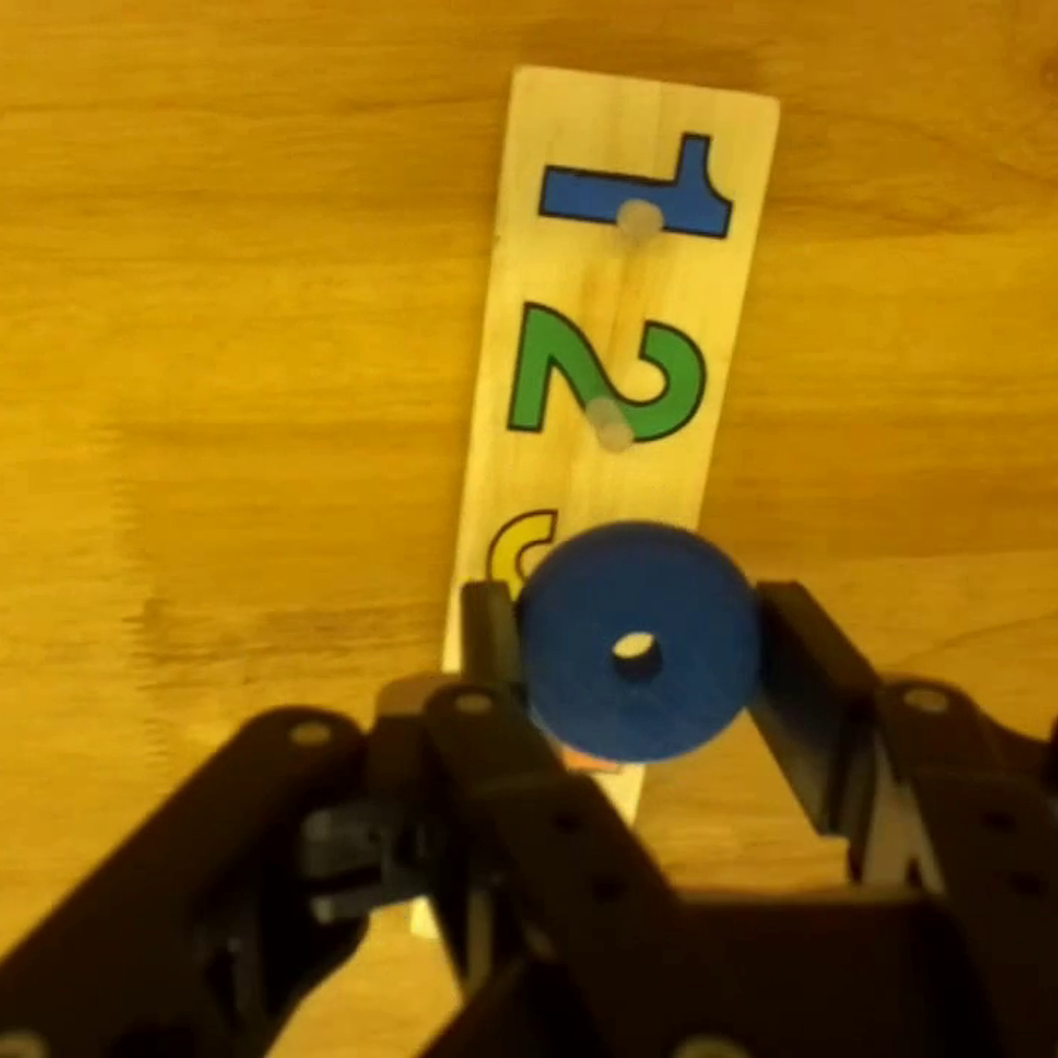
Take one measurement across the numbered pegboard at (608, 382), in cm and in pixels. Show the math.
Physical size ≈ 5.7 cm
Edge pixels: (476, 365), (725, 397)
Size in the image = √((725 - 476)² + (397 - 365)²) = 251 px
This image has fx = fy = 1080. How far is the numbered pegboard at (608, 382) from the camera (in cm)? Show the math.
Distance from the camera = focal length × physical size / size in the image = 1080 × 5.7 / 251 = 24.5 cm
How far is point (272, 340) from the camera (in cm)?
24.0
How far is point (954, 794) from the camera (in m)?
0.101
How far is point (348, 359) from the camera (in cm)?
24.1
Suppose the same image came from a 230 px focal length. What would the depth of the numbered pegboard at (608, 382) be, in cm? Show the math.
Distance from the camera = focal length × physical size / size in the image = 230 × 5.7 / 251 = 5.2 cm
